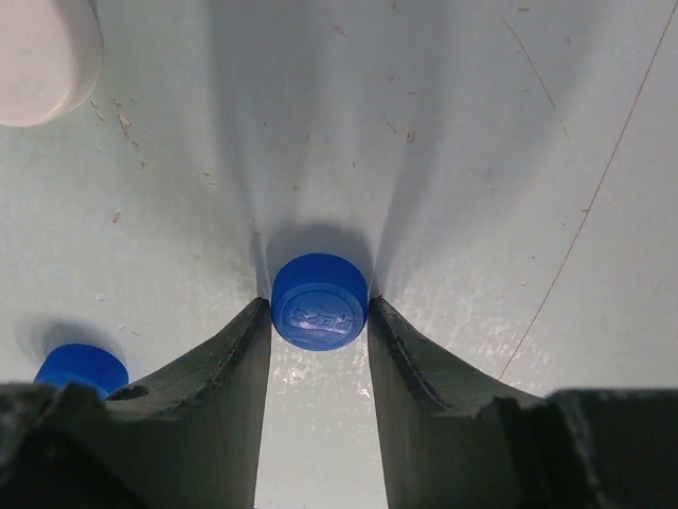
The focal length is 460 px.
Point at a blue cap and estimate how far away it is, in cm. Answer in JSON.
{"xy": [318, 306], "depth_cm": 13.6}
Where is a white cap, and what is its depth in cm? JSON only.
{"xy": [6, 53], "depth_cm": 9.9}
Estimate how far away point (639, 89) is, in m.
0.111
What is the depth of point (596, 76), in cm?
10.9
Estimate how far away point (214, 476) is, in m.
0.077
